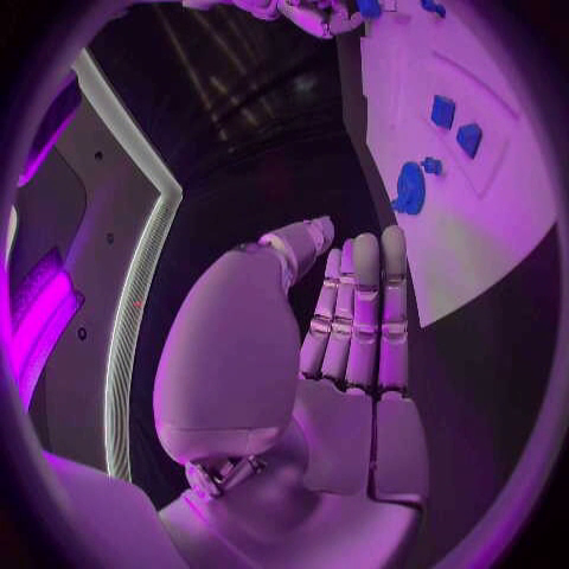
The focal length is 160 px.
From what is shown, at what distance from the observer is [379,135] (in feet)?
0.79

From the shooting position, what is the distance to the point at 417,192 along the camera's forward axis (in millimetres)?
155

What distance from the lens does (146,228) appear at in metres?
1.14

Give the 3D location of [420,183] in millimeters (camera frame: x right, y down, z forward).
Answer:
(174, -106, 148)

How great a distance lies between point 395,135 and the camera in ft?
0.60

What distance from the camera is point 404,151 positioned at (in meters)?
0.17

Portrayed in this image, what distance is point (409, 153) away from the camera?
6.26 inches

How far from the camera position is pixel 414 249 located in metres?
0.20

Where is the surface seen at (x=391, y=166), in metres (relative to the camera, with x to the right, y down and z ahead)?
(0.196, -0.176, 0.227)

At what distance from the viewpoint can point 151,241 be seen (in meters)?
1.19

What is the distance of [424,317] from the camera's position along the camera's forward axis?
7.09 inches
